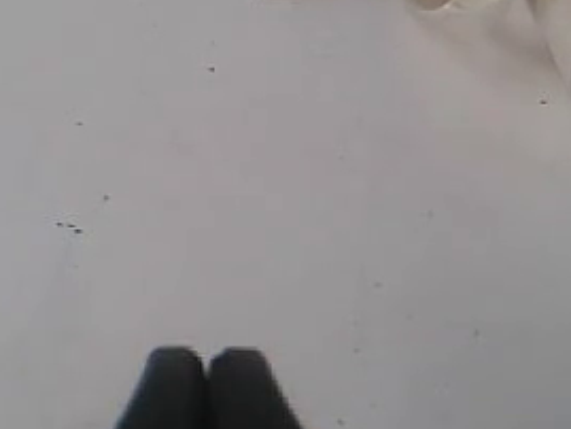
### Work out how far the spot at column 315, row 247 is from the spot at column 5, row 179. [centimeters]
10.5 cm.

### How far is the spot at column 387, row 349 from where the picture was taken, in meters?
0.282 m.

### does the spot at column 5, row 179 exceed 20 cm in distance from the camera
Yes.

